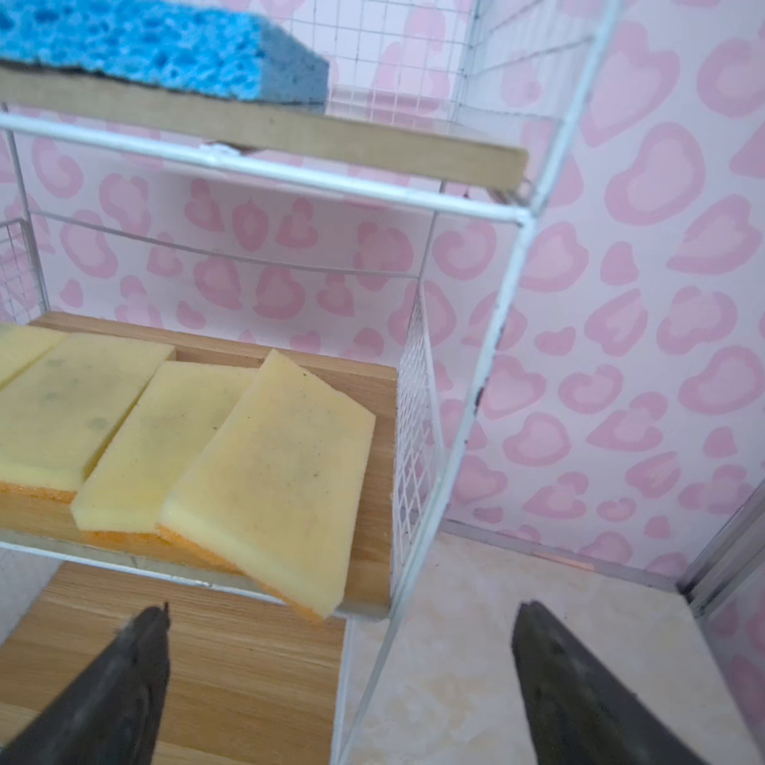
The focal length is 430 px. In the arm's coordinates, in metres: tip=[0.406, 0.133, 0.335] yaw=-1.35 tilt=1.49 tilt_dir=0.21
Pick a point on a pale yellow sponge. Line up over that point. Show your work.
Pale yellow sponge: pixel (261, 503)
Spot straight below the gripper: (327, 740)
Gap right in the image ≈ -0.027 m
Gap up in the image ≈ 0.067 m
Image right, in the arm's axes = (cos(yaw), sin(yaw)) = (cos(-1.35), sin(-1.35)) = (0.219, -0.976)
Image up, in the arm's axes = (-sin(yaw), cos(yaw)) = (0.976, 0.219)
Move = gap right * image right + gap up * image up = -0.027 * (0.219, -0.976) + 0.067 * (0.976, 0.219) = (0.059, 0.041) m
Goal = tip + move = (0.406, 0.133) + (0.059, 0.041) = (0.465, 0.174) m
Distance to move = sqrt(0.059^2 + 0.041^2) = 0.072 m
Already lined up (within 0.02 m)? 0.072 >= 0.02, so no
